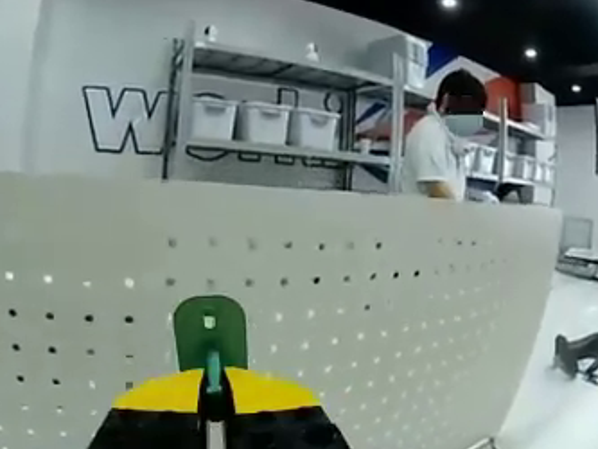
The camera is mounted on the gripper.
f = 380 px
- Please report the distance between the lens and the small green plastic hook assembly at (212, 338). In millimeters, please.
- That's 121 mm.
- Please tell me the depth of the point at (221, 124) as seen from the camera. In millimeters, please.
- Somewhere near 2085 mm.
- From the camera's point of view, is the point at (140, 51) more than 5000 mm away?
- No
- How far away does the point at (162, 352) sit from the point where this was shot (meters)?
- Somewhere near 0.23 m.
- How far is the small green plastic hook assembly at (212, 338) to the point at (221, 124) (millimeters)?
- roughly 2095 mm
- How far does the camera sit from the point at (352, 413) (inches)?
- Looks like 13 in.
